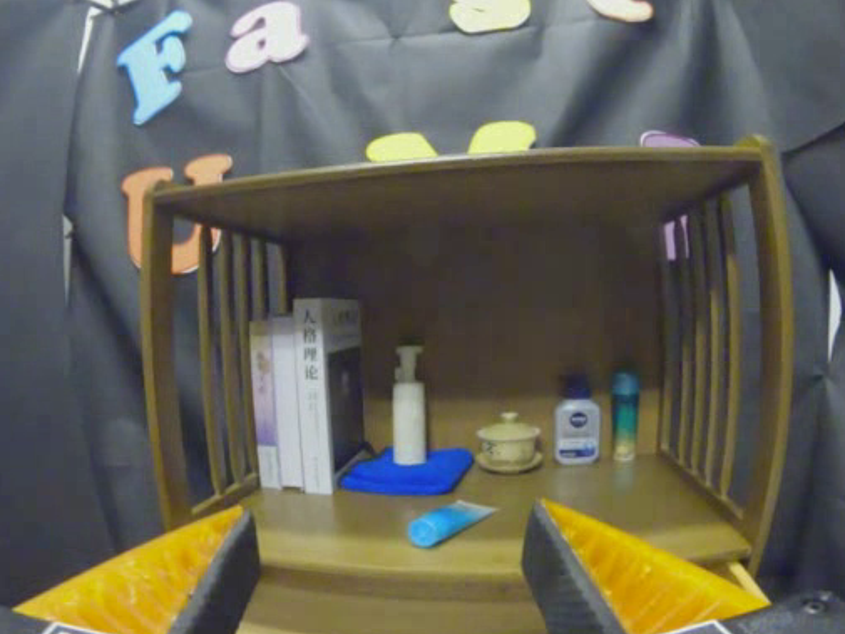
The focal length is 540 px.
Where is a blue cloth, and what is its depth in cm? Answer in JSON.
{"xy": [373, 475], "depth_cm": 63.1}
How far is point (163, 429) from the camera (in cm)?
44.4
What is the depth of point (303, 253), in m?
0.79
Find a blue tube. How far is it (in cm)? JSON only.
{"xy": [440, 522], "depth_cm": 46.9}
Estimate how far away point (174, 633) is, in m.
0.08
